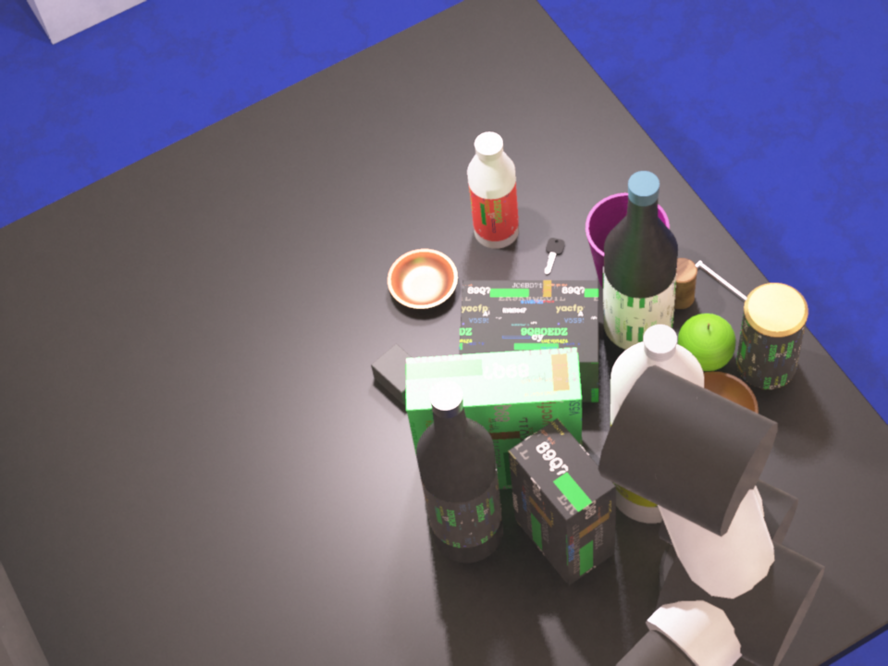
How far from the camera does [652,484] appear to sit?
120.5cm

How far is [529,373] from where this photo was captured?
64.95 inches

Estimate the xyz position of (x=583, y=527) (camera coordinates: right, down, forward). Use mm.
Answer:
(136, 191, 1639)

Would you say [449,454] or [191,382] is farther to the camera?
[191,382]

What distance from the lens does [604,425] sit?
1.831 metres

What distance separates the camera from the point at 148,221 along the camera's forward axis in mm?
2018

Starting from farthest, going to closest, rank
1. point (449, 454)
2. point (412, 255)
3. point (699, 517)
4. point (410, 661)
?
1. point (412, 255)
2. point (410, 661)
3. point (449, 454)
4. point (699, 517)

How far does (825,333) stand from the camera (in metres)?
2.720

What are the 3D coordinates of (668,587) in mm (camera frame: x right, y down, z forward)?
(173, 197, 1290)

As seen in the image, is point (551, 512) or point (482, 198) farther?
point (482, 198)

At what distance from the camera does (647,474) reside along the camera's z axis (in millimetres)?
1201

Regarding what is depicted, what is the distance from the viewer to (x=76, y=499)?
183.5cm

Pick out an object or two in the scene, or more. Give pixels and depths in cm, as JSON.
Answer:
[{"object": "bottle", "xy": [459, 479], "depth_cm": 159.6}, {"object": "box", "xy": [563, 500], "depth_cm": 160.8}]

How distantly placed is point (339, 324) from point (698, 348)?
41.2 cm

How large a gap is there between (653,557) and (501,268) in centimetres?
39.7

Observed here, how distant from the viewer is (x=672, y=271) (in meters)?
1.718

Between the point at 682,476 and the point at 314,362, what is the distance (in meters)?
0.782

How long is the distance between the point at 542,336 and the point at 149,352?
18.27 inches
